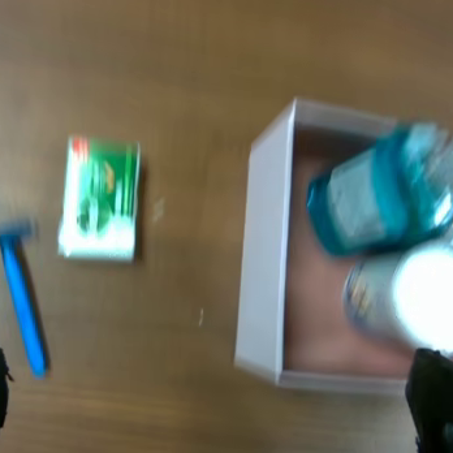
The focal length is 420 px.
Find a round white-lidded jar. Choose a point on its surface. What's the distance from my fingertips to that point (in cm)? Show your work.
Where the fingertips would meet: pixel (205, 369), depth ~ 9.5 cm
Round white-lidded jar: pixel (415, 290), depth ~ 31.6 cm
Ahead = object depth - fingertip depth = 31.6 - 9.5 = 22.1 cm
Right of the fingertips ~ 15.6 cm
Down from the fingertips ~ 2.0 cm
Distance = sqrt(ahead**2 + right**2 + down**2) = sqrt(22.1**2 + 15.6**2 + 2.0**2) = 27.1 cm
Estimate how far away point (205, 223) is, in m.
0.373
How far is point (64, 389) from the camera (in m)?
0.320
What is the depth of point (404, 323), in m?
0.310
